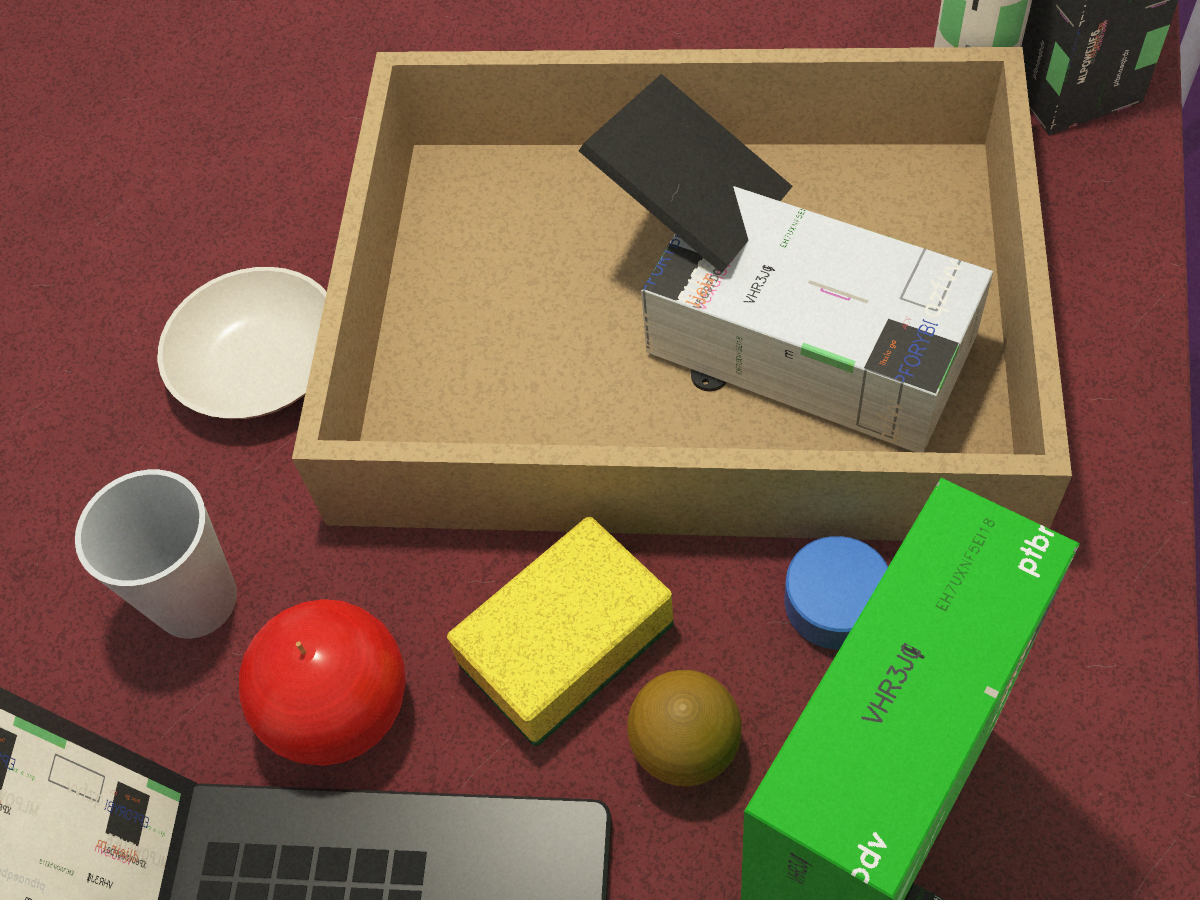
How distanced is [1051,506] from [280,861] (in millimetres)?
430

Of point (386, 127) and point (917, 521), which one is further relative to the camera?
point (386, 127)

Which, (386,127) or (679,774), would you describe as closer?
(679,774)

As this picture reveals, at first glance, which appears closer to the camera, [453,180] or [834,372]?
[834,372]

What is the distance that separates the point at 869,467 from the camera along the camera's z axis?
71.8 centimetres

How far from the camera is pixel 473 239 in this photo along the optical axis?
908mm

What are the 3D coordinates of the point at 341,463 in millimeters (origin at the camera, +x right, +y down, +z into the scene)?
(-136, 7, 748)

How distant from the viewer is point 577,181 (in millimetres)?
926

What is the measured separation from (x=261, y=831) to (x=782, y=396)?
369 millimetres

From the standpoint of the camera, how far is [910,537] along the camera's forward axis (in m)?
0.549

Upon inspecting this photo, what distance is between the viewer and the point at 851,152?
3.022 ft

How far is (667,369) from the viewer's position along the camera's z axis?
845 millimetres

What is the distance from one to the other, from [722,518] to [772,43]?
0.386m

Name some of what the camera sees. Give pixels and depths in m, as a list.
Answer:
- tile [683,169]: 0.813 m
- sponge [562,629]: 0.723 m

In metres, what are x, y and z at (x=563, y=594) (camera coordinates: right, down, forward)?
(-0.019, 0.075, 0.733)

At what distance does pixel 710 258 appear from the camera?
787mm

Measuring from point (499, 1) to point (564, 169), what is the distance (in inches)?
6.86

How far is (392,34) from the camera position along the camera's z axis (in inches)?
39.96
